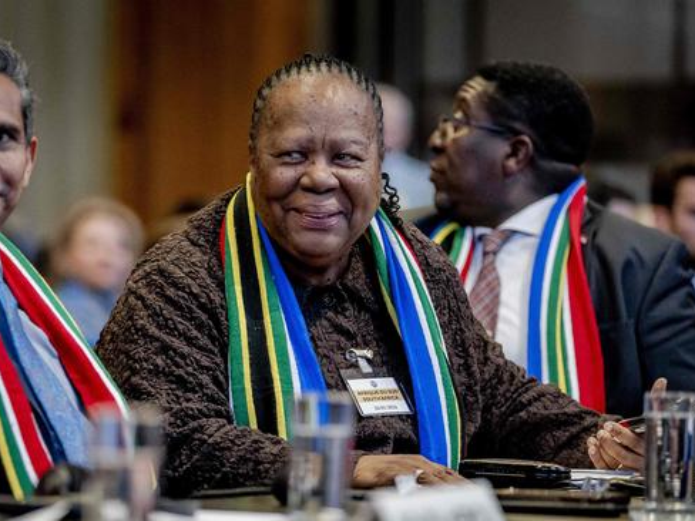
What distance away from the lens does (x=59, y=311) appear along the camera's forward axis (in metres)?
6.24

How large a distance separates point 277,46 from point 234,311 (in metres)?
11.0

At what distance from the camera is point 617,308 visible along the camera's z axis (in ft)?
28.5

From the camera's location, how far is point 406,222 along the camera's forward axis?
7.62 meters

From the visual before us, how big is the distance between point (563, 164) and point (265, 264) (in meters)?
2.81

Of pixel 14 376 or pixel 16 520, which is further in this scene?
pixel 14 376

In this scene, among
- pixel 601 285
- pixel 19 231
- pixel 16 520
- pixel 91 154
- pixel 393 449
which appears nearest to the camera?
pixel 16 520

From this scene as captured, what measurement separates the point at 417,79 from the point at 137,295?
11.2m

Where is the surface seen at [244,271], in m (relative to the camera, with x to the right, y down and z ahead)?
(-0.22, 0.02, 6.71)

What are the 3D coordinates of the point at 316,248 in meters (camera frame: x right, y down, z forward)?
(-0.07, -0.03, 6.79)

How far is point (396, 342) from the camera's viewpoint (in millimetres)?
7013

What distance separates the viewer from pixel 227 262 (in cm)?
671

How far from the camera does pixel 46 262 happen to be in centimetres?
1434

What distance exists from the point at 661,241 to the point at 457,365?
1.81 meters

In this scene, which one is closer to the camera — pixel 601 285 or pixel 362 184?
pixel 362 184

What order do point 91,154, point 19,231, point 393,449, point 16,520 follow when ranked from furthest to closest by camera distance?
1. point 91,154
2. point 19,231
3. point 393,449
4. point 16,520

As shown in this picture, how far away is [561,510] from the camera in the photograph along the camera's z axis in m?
5.37

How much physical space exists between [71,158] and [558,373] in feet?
32.5

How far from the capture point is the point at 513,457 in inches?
299

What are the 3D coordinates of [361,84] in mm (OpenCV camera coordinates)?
(30, -387, 6926)

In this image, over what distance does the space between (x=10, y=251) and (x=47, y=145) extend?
11.5 m

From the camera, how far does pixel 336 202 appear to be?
6809 millimetres

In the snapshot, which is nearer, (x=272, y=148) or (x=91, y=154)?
(x=272, y=148)
